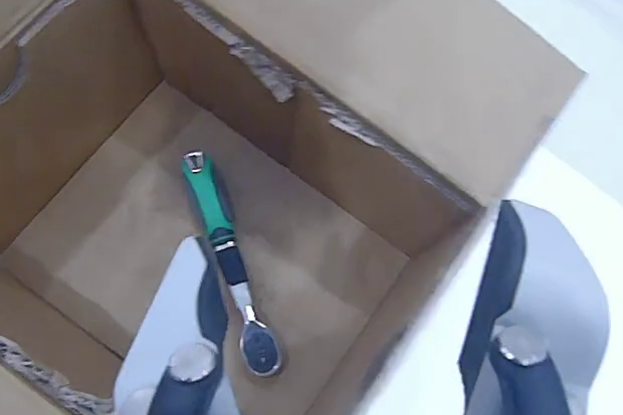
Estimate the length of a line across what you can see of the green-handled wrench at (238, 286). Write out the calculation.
Actual span ≈ 19.8 cm
Edge pixels: (192, 152), (269, 376)
Apparent span = √((269 - 192)² + (376 - 152)²) = 237 px
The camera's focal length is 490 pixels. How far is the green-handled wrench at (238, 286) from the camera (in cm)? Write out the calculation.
Depth = focal length · actual span / apparent span = 490 · 19.8 / 237 = 40.9 cm
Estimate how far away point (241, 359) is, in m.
0.406
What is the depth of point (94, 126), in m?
0.396
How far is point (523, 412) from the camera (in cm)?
7.4
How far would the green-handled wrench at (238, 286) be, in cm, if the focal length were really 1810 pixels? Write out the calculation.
Depth = focal length · actual span / apparent span = 1810 · 19.8 / 237 = 151.2 cm
